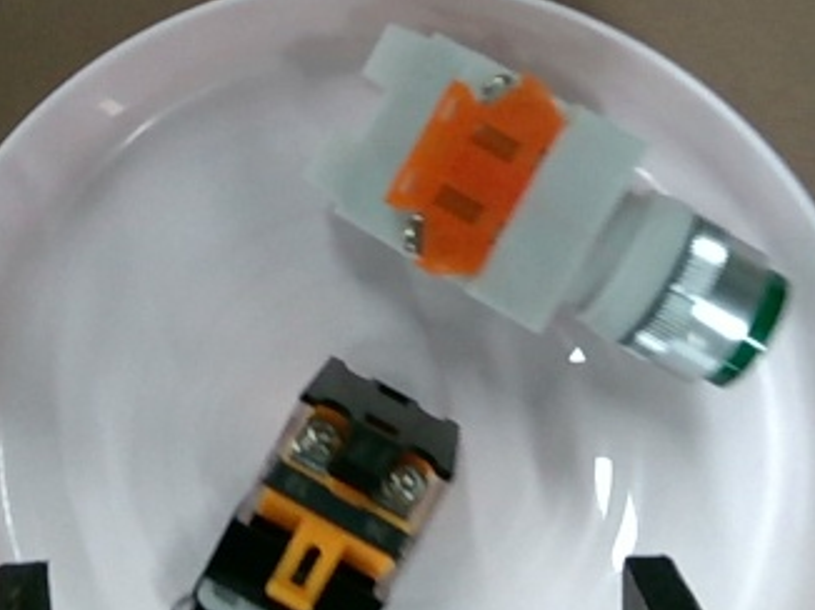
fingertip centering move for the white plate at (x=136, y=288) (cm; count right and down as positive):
(-4.2, -4.3)
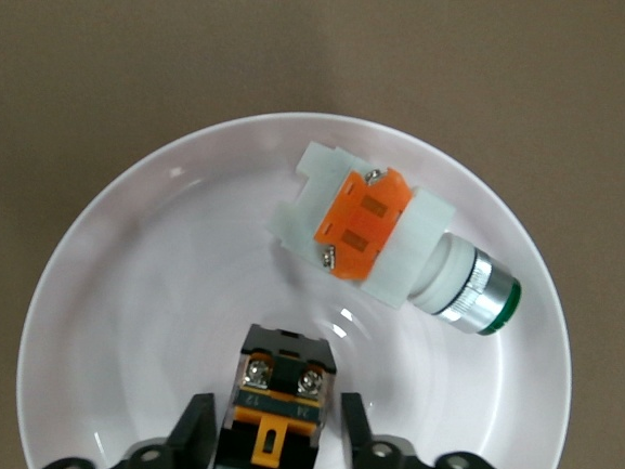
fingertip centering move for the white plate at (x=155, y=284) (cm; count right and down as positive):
(-4.2, -5.3)
